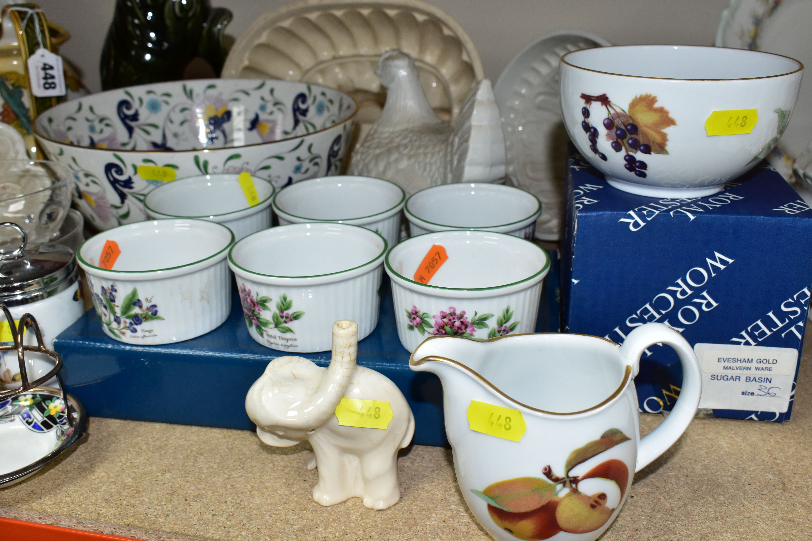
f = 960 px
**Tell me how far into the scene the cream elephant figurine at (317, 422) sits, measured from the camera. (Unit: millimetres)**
440 millimetres

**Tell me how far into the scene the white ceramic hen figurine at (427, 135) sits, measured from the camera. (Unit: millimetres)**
665 millimetres

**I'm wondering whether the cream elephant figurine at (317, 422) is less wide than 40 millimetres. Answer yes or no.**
no

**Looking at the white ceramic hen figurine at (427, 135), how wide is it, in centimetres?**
9 centimetres

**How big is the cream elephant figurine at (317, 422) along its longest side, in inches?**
3 inches

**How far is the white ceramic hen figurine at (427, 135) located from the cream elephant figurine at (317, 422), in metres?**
0.28 metres

